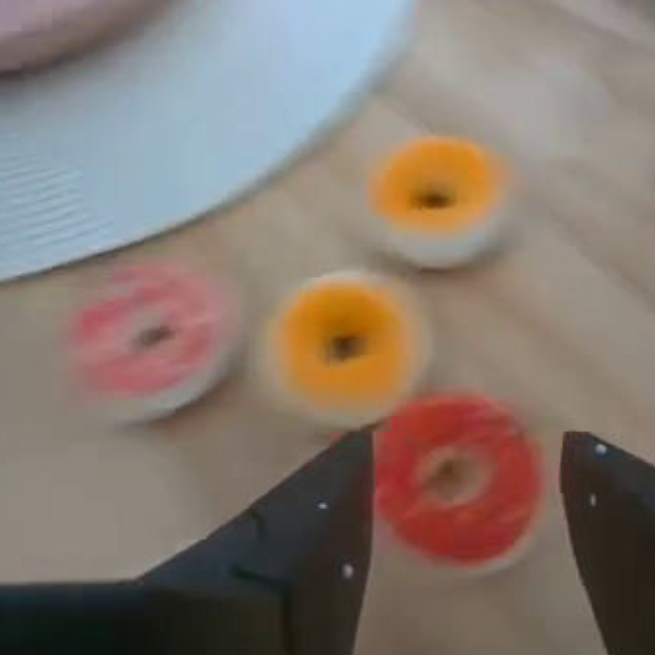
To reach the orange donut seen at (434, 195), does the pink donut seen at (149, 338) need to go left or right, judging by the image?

right

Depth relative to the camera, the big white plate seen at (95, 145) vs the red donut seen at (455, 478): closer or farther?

farther

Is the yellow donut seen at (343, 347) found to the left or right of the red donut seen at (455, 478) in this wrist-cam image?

left

